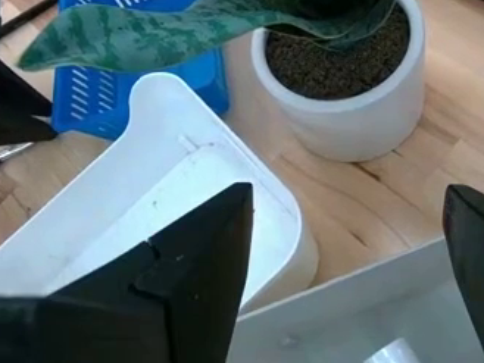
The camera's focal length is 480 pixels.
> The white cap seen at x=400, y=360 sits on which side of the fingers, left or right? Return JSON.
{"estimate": "right"}
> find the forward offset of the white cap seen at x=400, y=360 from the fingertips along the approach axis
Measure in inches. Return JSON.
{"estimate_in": 2.9}
